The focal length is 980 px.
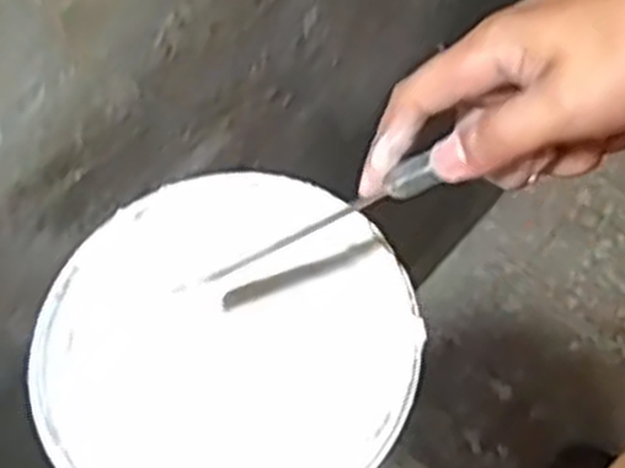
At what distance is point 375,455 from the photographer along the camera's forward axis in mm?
446

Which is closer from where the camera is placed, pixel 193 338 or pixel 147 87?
pixel 193 338

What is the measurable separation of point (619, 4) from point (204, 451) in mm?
271

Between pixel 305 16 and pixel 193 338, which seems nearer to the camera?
pixel 193 338

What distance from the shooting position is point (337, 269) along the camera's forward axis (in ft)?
1.594

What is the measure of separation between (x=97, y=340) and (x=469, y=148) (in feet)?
0.702

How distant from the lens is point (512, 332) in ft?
5.018

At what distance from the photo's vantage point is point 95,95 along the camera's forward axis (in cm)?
52.4

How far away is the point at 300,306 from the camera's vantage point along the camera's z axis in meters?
0.485

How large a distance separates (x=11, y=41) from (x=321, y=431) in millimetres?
227

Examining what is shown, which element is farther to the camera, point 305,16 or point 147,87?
point 305,16

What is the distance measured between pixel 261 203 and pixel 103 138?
0.362ft

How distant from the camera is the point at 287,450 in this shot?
0.457 m

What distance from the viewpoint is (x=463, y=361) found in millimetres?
1517

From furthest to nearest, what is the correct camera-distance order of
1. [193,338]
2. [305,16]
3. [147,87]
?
[305,16] → [147,87] → [193,338]

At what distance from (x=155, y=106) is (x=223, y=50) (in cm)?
5.5

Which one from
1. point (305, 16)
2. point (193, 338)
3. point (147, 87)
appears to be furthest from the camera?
point (305, 16)

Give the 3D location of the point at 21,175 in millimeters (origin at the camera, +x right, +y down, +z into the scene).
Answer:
(-151, -31, 518)

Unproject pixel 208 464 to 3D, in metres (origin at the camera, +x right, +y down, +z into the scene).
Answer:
(-0.047, 0.106, 0.459)

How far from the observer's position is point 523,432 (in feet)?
4.857

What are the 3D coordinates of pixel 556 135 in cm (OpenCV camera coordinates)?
(9.2, -3.7, 36.2)

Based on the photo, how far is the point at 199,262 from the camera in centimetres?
49.9

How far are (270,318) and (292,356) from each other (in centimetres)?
2.3
